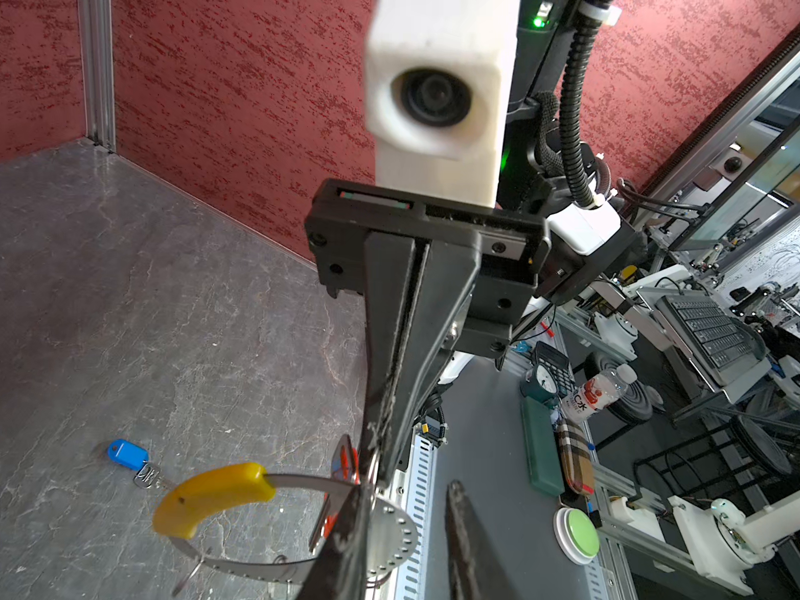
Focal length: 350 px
The off-center distance of the black ribbed hose at pixel x=586, y=26 from the gripper centerline is 3.5 inches right.
The range from the camera to the black ribbed hose at pixel x=586, y=26 is 6.5 inches.
In the camera picture, the vertical way to aim at the black ribbed hose at pixel x=586, y=26 is up.
